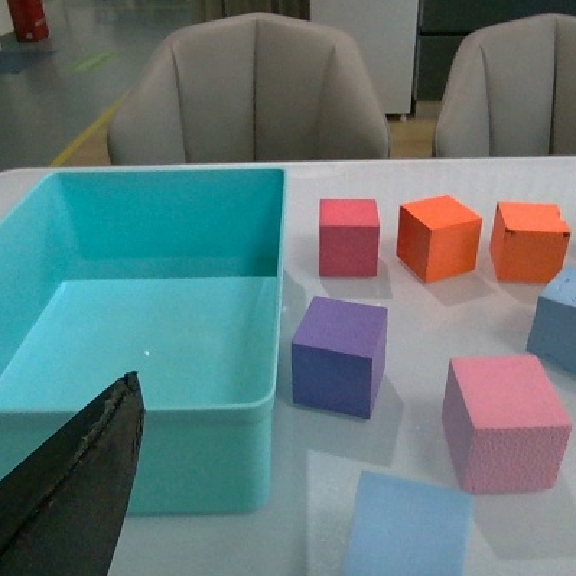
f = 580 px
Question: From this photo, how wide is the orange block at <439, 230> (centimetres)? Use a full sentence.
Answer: The real-world width of the orange block at <439, 230> is close to 8.0 cm.

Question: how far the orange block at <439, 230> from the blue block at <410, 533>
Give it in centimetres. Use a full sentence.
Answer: The actual distance between the orange block at <439, 230> and the blue block at <410, 533> is close to 31.6 cm.

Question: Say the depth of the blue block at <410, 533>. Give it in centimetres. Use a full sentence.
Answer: As far as I can tell, the blue block at <410, 533> is 27.9 cm from the camera.

